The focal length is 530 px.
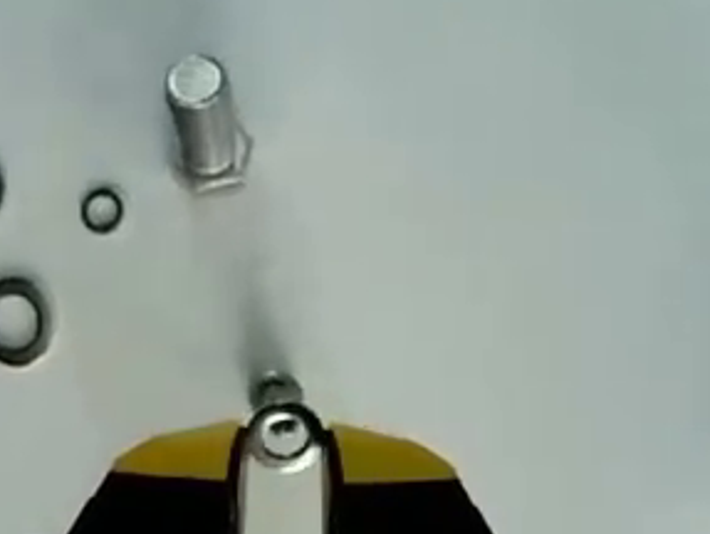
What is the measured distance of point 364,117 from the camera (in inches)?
8.50

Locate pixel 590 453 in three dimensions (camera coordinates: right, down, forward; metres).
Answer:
(0.110, 0.087, 0.214)

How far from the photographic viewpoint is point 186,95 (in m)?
0.134

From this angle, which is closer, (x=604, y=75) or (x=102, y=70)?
(x=102, y=70)

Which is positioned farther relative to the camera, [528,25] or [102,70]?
[528,25]

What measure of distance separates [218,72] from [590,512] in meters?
0.241

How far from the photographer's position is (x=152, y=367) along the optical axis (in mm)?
184

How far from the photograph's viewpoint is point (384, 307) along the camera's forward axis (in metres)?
0.205

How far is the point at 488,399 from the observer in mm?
208

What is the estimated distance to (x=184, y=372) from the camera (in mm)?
187

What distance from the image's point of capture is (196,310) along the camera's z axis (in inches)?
7.51

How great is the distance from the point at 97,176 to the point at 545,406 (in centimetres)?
21.1

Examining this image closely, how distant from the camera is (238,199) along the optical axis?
20.0 cm

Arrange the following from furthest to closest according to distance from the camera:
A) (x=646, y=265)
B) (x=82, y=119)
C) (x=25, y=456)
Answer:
(x=646, y=265)
(x=82, y=119)
(x=25, y=456)

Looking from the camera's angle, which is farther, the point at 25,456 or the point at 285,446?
the point at 25,456

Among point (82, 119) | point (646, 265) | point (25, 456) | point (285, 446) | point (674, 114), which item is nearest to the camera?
point (285, 446)

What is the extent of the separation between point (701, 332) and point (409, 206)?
18.0cm

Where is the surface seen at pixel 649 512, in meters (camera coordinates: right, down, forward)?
(0.155, 0.129, 0.217)

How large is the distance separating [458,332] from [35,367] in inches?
6.62

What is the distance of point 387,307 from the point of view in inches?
8.09

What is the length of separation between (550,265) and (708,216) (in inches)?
4.80

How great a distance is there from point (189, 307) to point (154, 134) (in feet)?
0.237

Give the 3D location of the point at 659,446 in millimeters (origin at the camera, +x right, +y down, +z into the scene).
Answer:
(156, 94, 223)
